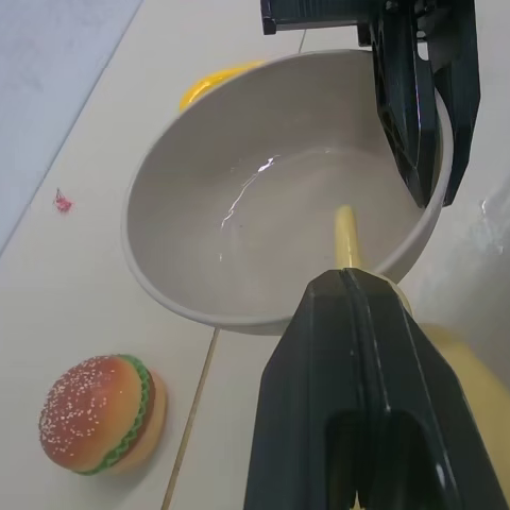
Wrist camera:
The real-world width of the burger is close to 0.093 m.
The camera depth at the burger is 0.304 m.
